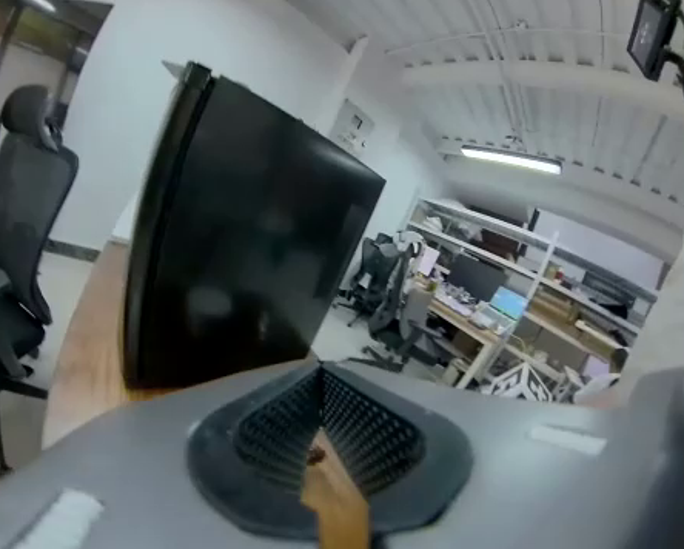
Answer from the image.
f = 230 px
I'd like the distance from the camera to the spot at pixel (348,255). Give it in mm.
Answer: That's 459 millimetres.
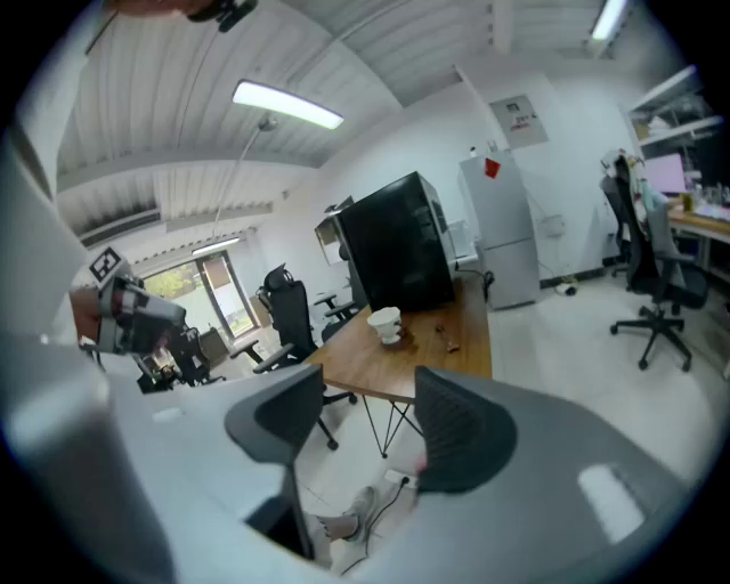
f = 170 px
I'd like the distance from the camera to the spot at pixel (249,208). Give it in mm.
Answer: That's 3200 millimetres.
